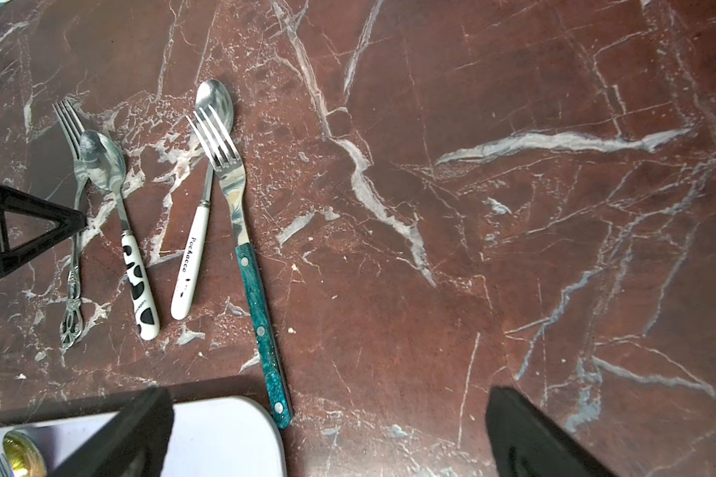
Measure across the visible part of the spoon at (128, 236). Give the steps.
Physical size ≈ 17.0 cm
Edge pixels: (93, 131), (159, 328)
Size in the image = sqrt((159 - 93)^2 + (328 - 131)^2) = 208 px
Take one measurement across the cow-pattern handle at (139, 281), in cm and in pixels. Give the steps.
Physical size ≈ 8.7 cm
Edge pixels: (130, 230), (150, 339)
Size in the image = sqrt((150 - 130)^2 + (339 - 230)^2) = 111 px
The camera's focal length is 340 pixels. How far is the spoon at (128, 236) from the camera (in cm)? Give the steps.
Distance = focal length * physical size / size in the image = 340 * 17.0 / 208 = 27.8 cm
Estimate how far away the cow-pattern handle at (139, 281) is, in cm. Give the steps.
Distance = focal length * physical size / size in the image = 340 * 8.7 / 111 = 26.6 cm
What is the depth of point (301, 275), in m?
0.238
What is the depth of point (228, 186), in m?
0.264
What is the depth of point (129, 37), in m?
0.333
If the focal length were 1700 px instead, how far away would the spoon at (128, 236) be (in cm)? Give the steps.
Distance = focal length * physical size / size in the image = 1700 * 17.0 / 208 = 138.9 cm
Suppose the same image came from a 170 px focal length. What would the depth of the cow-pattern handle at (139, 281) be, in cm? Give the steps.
Distance = focal length * physical size / size in the image = 170 * 8.7 / 111 = 13.3 cm
